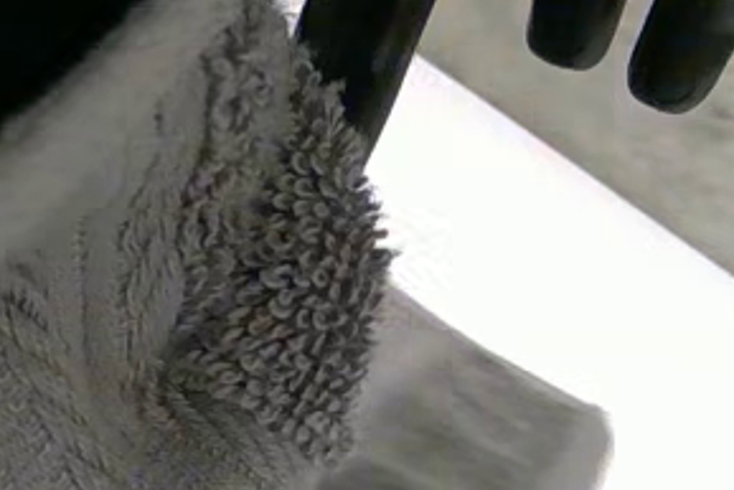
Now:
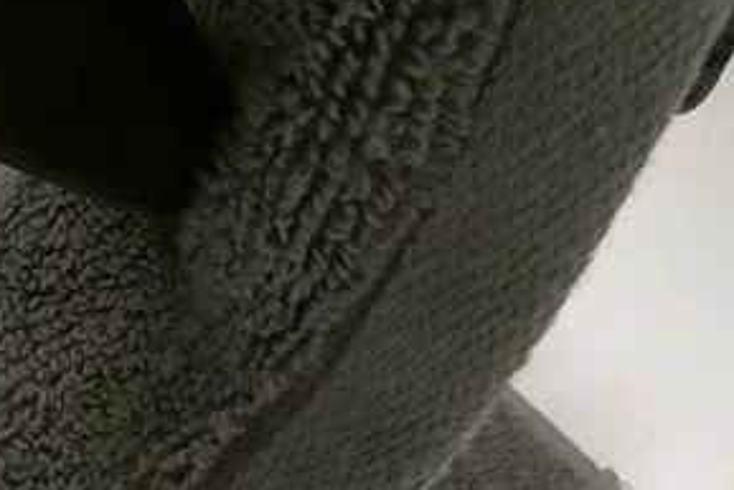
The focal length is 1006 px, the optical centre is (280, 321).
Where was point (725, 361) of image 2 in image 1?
[669, 458]
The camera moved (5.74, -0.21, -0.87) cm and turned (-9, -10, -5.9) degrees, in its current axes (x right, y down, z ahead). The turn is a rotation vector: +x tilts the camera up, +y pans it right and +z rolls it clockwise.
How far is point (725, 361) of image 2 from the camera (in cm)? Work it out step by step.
In image 1: (669, 458)
Lens distortion: small
With the camera's turn undone = (669, 458) rotated by (9, 10, 5.9) degrees = (871, 356)
Disparity in x = 871 - 725 = 146 px
Pixels from centre = 871 - 280 = 591 px
Depth = (focal length × move right - pixels from centre × move ahead) / disparity = (1006 × 5.74 - 591 × (-0.87)) / 146 = (5774.44 - (-514.17)) / 146 = 6288.61 / 146 = 43.1 cm
